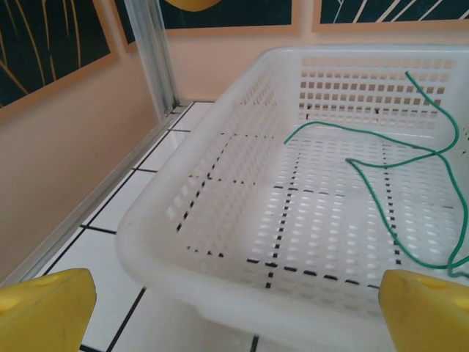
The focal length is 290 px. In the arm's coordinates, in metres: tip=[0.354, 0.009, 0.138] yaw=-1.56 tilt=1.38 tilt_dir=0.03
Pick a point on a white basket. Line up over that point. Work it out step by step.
White basket: at (220, 292)
Where the gripper would land: (242, 322)
Gap right in the picture ≈ -0.009 m
Gap up in the picture ≈ 0.012 m
Picture right, in the arm's axes = (cos(yaw), sin(yaw)) = (cos(-1.56), sin(-1.56)) = (0.011, -1.000)
Picture up, in the arm's axes = (-sin(yaw), cos(yaw)) = (1.000, 0.011)
Move = gap right · picture right + gap up · picture up = -0.009 · (0.011, -1.000) + 0.012 · (1.000, 0.011) = (0.012, 0.009) m
New position = tip + move = (0.354, 0.009) + (0.012, 0.009) = (0.366, 0.018) m
Distance to move = √(0.012² + 0.009²) = 0.015 m
Lined up before the move (within 0.02 m)? 0.015 < 0.02, so yes
